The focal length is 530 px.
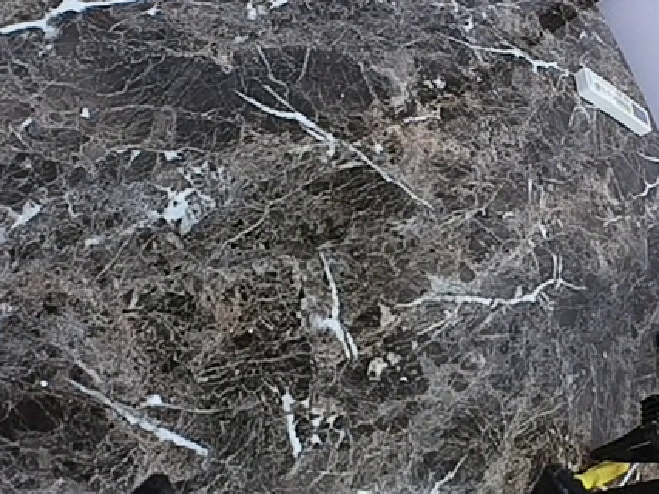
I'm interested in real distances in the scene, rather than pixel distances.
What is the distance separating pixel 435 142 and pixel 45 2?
31.7cm

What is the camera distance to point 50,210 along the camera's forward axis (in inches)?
10.55

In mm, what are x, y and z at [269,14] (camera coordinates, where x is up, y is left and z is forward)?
(177, 47, 378)

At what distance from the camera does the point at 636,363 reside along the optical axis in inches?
19.05

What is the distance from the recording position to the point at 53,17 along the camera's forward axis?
29.4 centimetres

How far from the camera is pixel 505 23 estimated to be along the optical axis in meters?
0.535

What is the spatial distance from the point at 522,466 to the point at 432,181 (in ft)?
0.783

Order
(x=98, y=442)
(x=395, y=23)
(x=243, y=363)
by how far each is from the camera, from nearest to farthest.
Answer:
(x=98, y=442) → (x=243, y=363) → (x=395, y=23)

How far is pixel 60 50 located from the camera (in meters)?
0.292

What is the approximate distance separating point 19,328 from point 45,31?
0.188m

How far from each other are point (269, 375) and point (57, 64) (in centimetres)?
23.3

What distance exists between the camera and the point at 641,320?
507 millimetres

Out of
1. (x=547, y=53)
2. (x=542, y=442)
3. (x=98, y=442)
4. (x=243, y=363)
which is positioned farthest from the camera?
(x=547, y=53)

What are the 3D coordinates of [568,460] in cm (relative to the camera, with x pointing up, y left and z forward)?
(-18.7, -20.4, 40.1)

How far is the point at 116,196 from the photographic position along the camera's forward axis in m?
0.289

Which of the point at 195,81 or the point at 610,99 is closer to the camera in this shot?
the point at 195,81

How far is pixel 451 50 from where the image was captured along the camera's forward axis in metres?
0.470

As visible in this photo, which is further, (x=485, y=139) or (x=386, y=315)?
(x=485, y=139)

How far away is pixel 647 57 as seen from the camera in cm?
72.2

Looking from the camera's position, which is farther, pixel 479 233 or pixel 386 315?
pixel 479 233

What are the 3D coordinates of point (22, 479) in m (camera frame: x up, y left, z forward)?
(-0.120, 0.157, 0.223)

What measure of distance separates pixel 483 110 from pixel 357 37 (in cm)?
13.9

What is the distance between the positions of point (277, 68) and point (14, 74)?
183 millimetres
